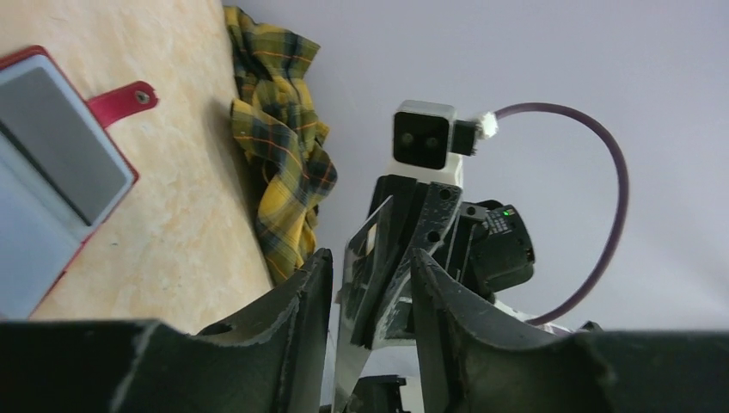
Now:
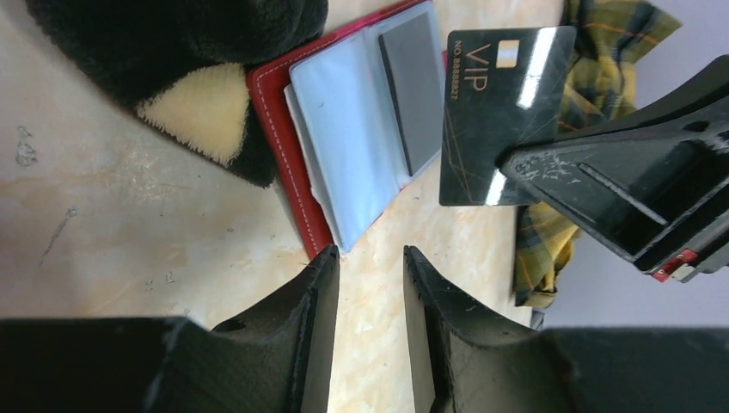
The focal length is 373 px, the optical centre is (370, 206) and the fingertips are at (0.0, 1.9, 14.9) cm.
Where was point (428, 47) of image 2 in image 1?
[60, 100]
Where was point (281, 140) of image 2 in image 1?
out of view
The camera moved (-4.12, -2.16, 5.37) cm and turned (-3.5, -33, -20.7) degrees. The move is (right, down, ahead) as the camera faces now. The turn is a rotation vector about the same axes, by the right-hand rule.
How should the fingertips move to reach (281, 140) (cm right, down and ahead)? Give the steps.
Same point in image 1: out of view, so can't triangulate
Estimated depth ~ 15.3 cm
Right of the camera = (x - centre x) * depth / focal length = (281 - 370) * 15.3 / 373 = -3.7 cm
Down from the camera = (y - centre y) * depth / focal length = (140 - 206) * 15.3 / 373 = -2.7 cm
Offset = (right, down, depth) - fingertips = (-3.7, -2.7, 15.3) - (0.0, 1.9, 14.9) = (-3.7, -4.6, 0.4) cm
Between the fingers? no
